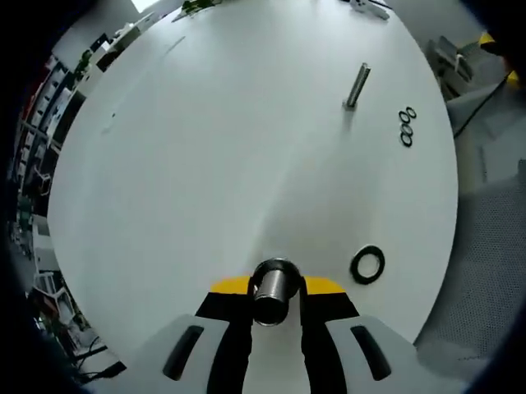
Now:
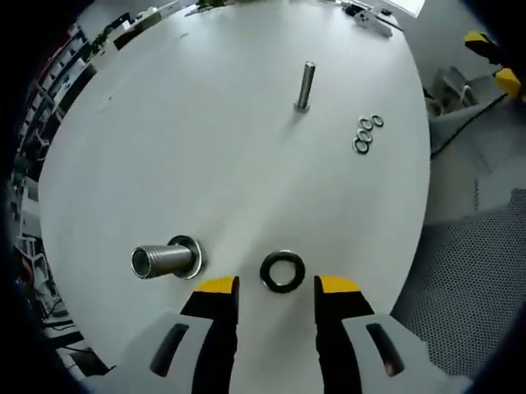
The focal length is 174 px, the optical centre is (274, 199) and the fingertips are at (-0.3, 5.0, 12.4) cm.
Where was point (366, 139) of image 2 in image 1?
[408, 132]
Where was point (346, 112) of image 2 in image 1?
[384, 105]
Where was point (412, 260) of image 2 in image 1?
[453, 240]
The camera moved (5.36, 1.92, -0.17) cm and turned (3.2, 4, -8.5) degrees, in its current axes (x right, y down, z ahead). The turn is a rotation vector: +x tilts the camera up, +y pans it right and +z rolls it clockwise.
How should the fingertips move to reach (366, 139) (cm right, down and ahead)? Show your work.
Match in image 1: (408, 132)
Lens distortion: too large to triangulate
Estimated depth ≈ 16.3 cm
Right of the camera ≈ 10.0 cm
Down from the camera ≈ -6.5 cm
Offset = (right, down, depth) - fingertips = (10.0, -6.5, 16.3) - (-0.3, 5.0, 12.4) = (10.3, -11.5, 3.9) cm
Would the fingertips close on that exact spot? no
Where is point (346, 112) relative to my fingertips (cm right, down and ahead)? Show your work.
Match in image 1: (384, 105)
Lens distortion: too large to triangulate
Estimated depth ≈ 17.2 cm
Right of the camera ≈ 8.3 cm
Down from the camera ≈ -10.1 cm
Offset = (right, down, depth) - fingertips = (8.3, -10.1, 17.2) - (-0.3, 5.0, 12.4) = (8.6, -15.1, 4.8) cm
Would the fingertips close on that exact spot? no
